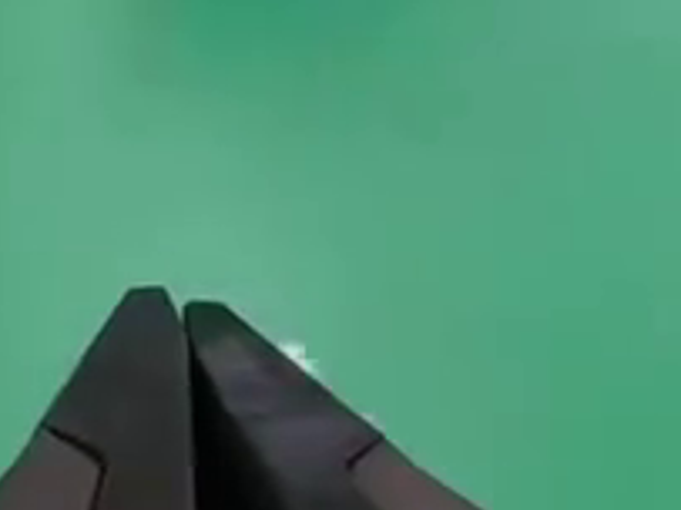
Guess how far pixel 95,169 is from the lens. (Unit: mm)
Depth: 286 mm.
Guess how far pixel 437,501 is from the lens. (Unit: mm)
Depth: 71 mm.
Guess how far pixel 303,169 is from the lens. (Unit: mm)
Depth: 312 mm.
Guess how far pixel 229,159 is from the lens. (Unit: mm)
Depth: 304 mm.
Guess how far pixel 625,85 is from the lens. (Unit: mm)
Depth: 373 mm.
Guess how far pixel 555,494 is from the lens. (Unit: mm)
Depth: 299 mm.
